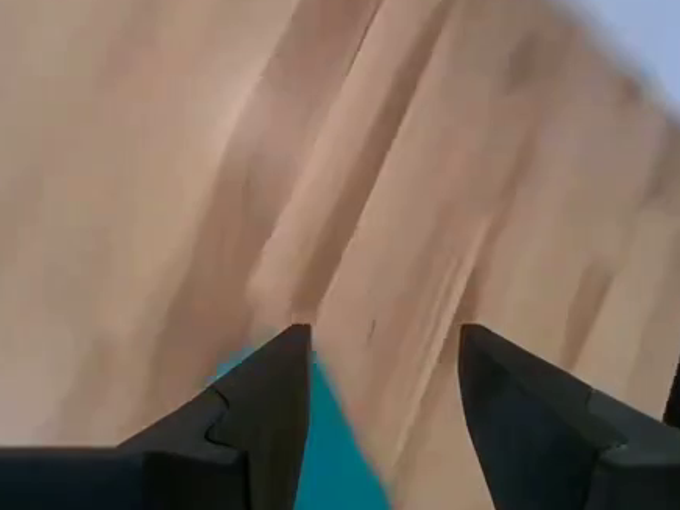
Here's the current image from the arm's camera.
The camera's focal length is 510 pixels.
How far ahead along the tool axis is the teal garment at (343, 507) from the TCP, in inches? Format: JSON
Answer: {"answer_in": 5.2}
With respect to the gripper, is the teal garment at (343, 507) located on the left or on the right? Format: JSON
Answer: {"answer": "left"}
